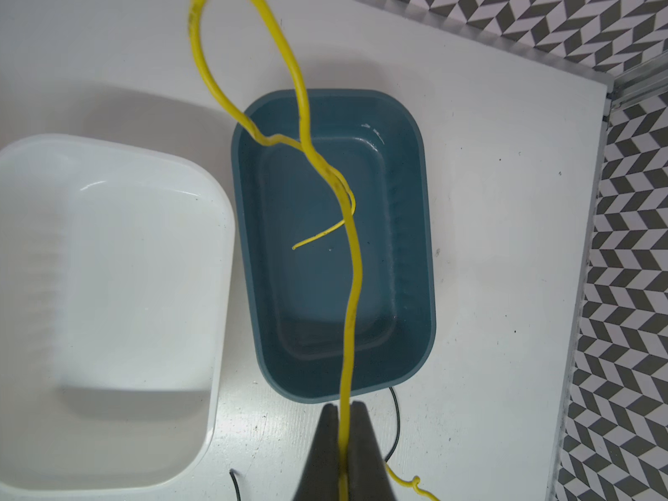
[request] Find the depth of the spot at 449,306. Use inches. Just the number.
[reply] 13.3
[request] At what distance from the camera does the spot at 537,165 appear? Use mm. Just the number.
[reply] 366
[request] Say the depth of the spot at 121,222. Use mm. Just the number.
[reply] 261
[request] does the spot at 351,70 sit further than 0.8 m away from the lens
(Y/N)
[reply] N.
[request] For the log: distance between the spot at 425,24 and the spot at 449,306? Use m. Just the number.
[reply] 0.324
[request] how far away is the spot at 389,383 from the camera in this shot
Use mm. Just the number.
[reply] 261
